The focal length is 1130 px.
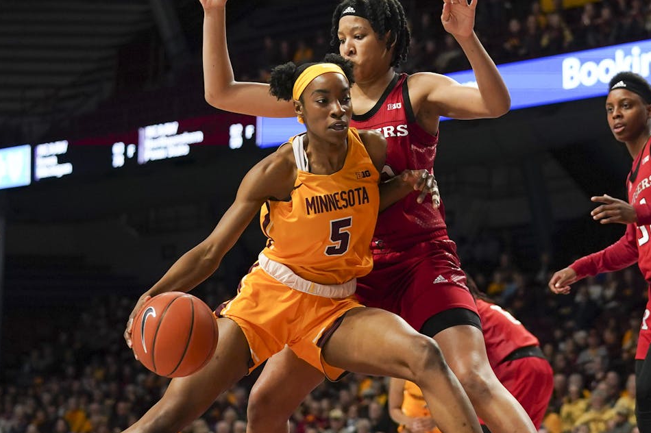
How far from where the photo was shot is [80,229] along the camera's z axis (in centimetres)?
2591

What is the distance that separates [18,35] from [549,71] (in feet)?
45.5

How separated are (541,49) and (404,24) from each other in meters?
10.8

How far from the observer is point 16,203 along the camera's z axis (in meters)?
21.3

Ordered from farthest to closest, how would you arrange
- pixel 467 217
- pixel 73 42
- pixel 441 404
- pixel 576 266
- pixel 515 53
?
pixel 73 42 → pixel 467 217 → pixel 515 53 → pixel 576 266 → pixel 441 404

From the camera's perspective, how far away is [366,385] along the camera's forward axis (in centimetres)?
1470

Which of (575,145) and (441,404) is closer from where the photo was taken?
(441,404)

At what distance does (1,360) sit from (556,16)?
1355 centimetres

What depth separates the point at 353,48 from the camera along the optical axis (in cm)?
484

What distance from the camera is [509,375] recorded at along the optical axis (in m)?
7.05

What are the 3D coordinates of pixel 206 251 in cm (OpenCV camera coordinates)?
(-45, 13, 426)

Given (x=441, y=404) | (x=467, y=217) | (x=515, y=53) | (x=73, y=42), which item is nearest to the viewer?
(x=441, y=404)

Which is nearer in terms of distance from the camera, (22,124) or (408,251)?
(408,251)

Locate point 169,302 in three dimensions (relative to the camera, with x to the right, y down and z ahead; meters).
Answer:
(-0.57, 0.32, 4.13)

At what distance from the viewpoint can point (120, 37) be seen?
24.7 metres

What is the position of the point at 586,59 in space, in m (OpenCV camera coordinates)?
(3.38, -2.03, 14.81)

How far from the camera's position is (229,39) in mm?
22513

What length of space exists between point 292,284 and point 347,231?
0.30 m

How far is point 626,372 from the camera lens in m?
13.6

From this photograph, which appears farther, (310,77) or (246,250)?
(246,250)

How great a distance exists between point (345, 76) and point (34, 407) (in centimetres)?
1522

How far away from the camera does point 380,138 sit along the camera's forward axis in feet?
15.1

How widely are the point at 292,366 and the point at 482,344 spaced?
0.79m
